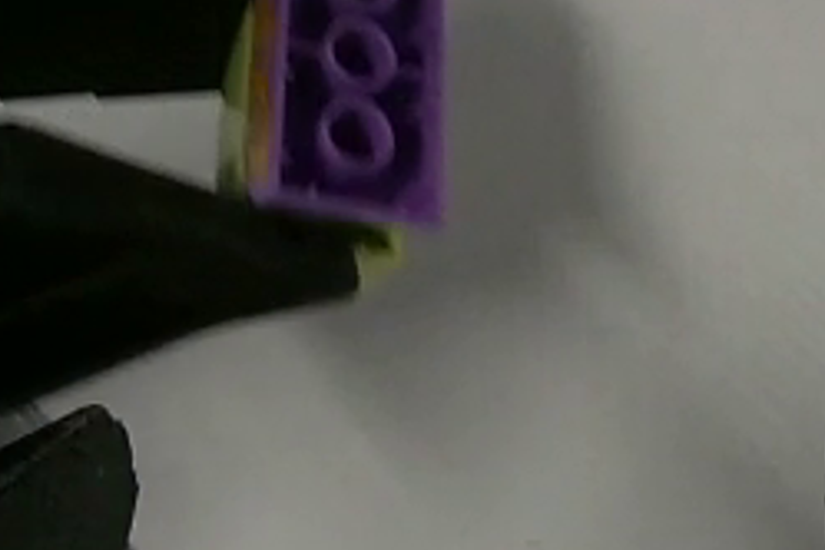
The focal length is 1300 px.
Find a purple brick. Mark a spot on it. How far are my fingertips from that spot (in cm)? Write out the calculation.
Where the fingertips would meet: pixel (479, 439), depth ≈ 14.9 cm
Purple brick: pixel (346, 107), depth ≈ 22.7 cm
Ahead = object depth − fingertip depth = 22.7 − 14.9 = 7.8 cm
Right of the fingertips ≈ -2.7 cm
Down from the fingertips ≈ -4.9 cm
Total distance = √(ahead² + right² + down²) = √(7.8² + (-2.7)² + (-4.9)²) = 9.6 cm
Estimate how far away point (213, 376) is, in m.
0.405
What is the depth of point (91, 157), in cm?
20.9
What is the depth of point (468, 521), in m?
0.341
